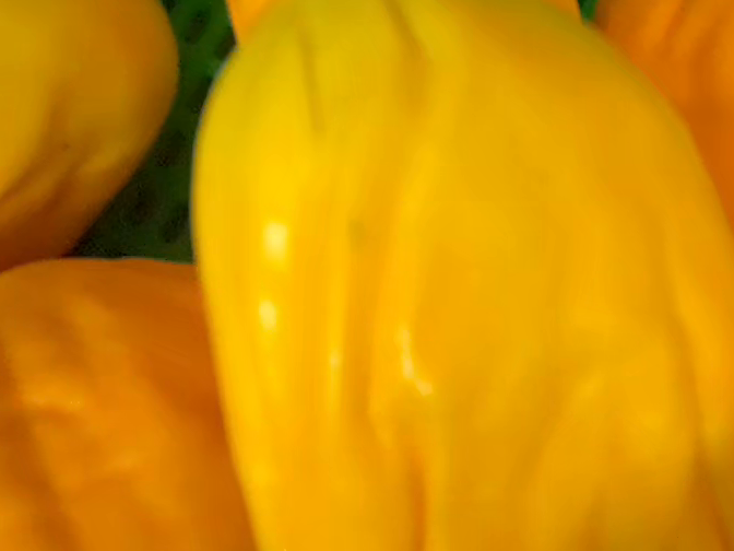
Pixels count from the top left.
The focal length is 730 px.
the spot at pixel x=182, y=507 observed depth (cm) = 9.9
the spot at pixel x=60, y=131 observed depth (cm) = 12.9
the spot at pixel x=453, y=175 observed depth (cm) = 6.6
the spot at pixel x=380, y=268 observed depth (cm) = 6.5
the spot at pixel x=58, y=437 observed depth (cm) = 10.1
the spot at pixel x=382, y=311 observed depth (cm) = 6.4
